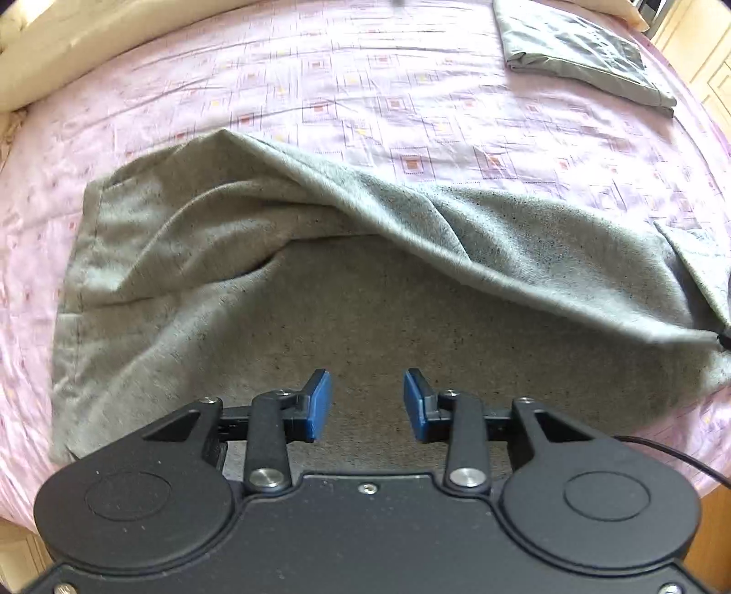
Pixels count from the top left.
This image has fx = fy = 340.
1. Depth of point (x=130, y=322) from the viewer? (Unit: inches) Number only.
9.5
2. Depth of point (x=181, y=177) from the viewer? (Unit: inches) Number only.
10.4
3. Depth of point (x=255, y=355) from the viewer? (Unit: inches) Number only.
9.5
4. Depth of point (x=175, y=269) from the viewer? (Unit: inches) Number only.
9.6
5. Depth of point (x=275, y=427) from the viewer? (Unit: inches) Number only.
3.2
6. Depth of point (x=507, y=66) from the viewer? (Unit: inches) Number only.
13.1
